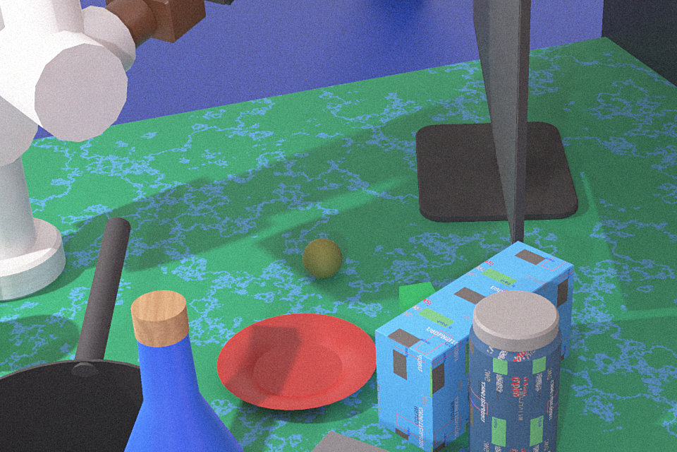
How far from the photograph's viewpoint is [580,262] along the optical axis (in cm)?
126.3

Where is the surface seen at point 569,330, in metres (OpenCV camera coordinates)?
(0.204, 0.092, 1.115)

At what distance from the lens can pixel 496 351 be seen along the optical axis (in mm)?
941

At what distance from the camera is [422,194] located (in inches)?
54.23

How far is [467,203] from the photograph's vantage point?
1.35 m

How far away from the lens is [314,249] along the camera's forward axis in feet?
4.07

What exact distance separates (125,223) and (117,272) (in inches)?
2.35

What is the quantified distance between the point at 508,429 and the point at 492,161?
523 millimetres

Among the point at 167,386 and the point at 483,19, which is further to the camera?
the point at 483,19

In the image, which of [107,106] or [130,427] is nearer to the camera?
[130,427]

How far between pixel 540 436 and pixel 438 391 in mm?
86

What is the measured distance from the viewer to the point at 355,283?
1250mm

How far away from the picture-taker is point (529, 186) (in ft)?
4.54

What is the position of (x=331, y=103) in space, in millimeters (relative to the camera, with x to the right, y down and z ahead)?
(-9, -156, 1614)

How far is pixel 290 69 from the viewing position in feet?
10.93

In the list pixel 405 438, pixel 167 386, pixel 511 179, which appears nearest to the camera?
pixel 167 386

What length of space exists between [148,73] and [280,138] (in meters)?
1.89
